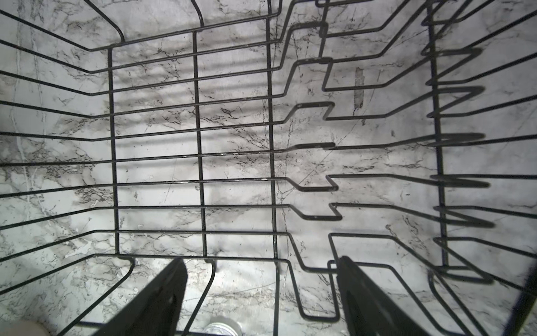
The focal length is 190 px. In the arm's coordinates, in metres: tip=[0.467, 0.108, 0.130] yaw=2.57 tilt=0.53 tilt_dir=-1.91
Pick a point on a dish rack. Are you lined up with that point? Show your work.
Dish rack: at (437, 15)
Going straight down, the gripper lands at: (277, 217)
Offset right in the image ≈ 0.158 m
Offset up in the image ≈ 0.189 m
Image right, in the arm's axes = (cos(yaw), sin(yaw)) = (cos(2.57), sin(2.57)) = (-0.841, 0.541)
Image up, in the arm's axes = (-sin(yaw), cos(yaw)) = (-0.541, -0.841)
Move = offset right × image right + offset up × image up = 0.158 × (-0.841, 0.541) + 0.189 × (-0.541, -0.841) = (-0.235, -0.073) m
New position = tip + move = (0.467, 0.108) + (-0.235, -0.073) = (0.232, 0.035) m
Distance to move = √((-0.235)² + (-0.073)²) = 0.246 m
Lined up (within 0.02 m)? 0.246 ≥ 0.02, so no
